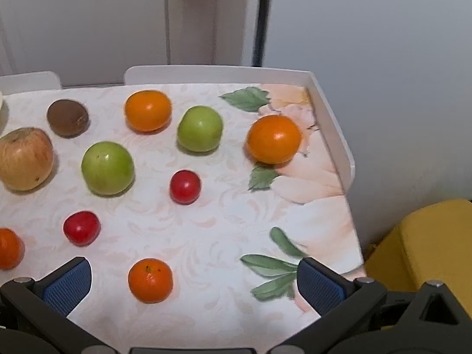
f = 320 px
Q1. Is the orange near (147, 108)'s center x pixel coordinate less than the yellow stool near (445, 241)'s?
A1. yes

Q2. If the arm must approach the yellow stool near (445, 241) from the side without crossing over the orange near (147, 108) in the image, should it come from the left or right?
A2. right

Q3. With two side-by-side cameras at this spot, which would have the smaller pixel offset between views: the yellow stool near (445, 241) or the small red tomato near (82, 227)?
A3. the yellow stool

